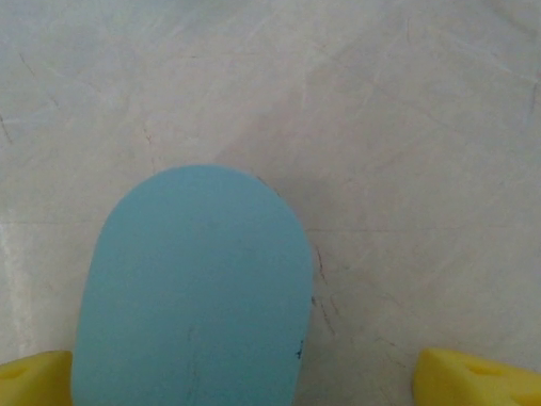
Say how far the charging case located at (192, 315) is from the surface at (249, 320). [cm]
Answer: 1.0 centimeters
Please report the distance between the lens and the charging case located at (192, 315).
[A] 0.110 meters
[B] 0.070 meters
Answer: B
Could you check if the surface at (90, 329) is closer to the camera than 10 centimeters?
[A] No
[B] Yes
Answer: B
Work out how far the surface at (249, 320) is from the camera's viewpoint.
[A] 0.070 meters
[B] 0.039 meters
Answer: A
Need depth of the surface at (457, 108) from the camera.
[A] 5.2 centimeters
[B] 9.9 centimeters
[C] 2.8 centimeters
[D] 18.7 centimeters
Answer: B
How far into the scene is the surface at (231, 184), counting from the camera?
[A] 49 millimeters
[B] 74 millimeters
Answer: B
